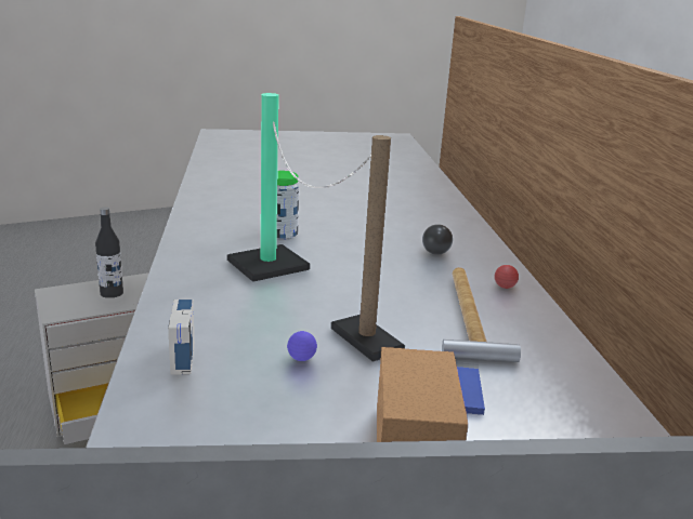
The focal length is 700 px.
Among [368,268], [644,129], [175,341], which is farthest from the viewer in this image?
[644,129]

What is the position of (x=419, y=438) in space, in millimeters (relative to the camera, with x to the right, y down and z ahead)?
(76, 188, 733)

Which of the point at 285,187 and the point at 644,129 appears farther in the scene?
the point at 285,187

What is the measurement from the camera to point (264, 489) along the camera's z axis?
57.7cm

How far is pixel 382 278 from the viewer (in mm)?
1276

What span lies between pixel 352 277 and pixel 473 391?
40.4 centimetres

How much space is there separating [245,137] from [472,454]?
1786 mm

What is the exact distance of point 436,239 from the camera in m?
1.359

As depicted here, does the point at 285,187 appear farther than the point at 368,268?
Yes

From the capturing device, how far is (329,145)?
86.28 inches

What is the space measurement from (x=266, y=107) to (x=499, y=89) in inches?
35.12

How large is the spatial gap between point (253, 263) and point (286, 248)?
0.318ft

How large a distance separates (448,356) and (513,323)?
32.5cm

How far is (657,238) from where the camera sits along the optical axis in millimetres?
1122

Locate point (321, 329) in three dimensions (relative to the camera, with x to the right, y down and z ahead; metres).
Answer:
(-0.040, 0.109, 1.085)

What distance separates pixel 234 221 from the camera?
1.513 meters

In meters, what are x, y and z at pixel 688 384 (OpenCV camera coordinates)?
(0.503, 0.184, 1.042)

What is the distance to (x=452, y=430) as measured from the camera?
28.67 inches

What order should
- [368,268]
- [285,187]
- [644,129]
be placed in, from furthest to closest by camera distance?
[285,187], [644,129], [368,268]

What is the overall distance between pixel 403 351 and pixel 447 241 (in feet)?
1.796

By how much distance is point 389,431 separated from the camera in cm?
73.2

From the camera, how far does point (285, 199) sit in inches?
54.55
